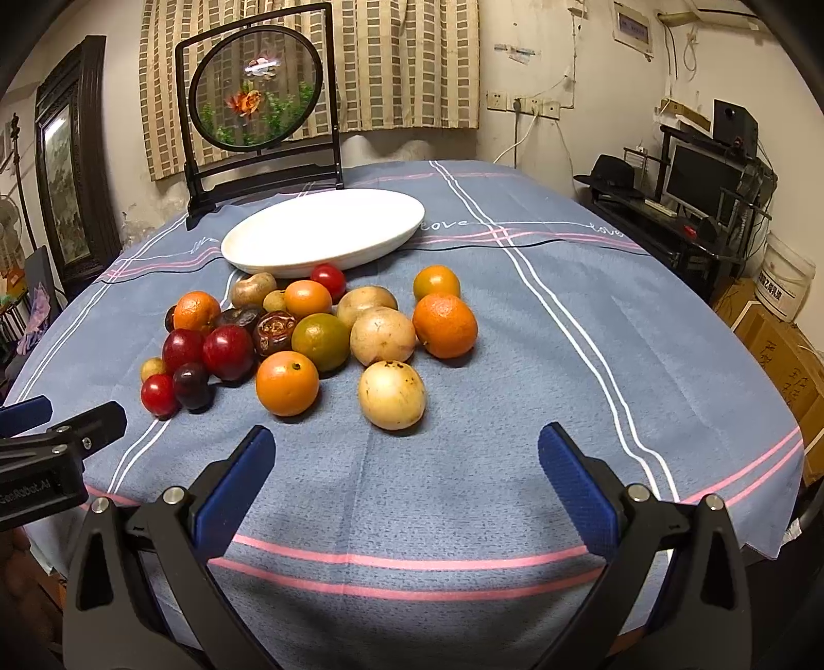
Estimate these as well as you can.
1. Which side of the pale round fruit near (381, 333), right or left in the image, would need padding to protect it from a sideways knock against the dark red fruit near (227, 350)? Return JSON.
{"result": "left"}
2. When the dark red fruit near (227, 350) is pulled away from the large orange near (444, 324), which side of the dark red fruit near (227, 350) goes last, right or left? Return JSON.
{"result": "right"}
